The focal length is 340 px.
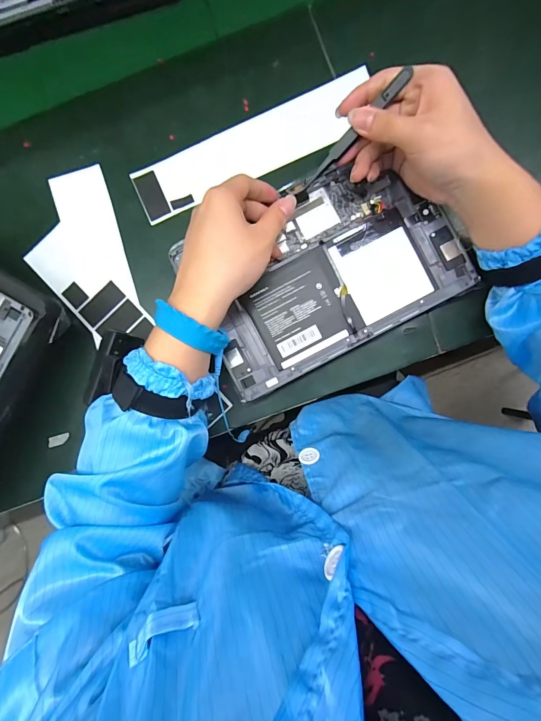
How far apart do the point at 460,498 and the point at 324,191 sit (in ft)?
0.933

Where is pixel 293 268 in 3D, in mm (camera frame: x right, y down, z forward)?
(23, -90, 336)

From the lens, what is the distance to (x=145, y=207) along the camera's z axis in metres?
0.364

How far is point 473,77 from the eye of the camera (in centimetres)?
35.6

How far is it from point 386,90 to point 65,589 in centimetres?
44.6

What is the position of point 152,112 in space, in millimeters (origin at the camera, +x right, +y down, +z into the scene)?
(-126, -265, 365)

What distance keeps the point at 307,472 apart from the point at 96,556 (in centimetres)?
17.8

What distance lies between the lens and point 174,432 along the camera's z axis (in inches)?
10.42

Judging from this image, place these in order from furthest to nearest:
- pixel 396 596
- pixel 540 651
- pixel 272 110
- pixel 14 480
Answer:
pixel 14 480, pixel 272 110, pixel 396 596, pixel 540 651

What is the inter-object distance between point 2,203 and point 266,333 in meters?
0.327

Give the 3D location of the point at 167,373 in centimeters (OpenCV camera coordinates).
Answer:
(-7.6, 1.0, 25.5)

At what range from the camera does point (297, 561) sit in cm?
21.7

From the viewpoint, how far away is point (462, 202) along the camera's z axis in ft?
0.953

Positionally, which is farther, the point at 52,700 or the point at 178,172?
the point at 178,172

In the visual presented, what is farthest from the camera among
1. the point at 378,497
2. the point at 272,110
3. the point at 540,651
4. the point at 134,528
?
the point at 272,110

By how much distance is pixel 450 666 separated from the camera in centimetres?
13.8

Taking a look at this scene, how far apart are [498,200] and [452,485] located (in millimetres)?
224

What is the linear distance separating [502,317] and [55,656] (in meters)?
0.421

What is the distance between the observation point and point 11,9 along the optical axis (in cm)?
35.4

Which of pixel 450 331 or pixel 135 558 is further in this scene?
pixel 450 331

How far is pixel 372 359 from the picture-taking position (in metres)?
0.356

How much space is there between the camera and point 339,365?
14.07 inches

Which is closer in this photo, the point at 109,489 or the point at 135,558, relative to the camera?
the point at 109,489
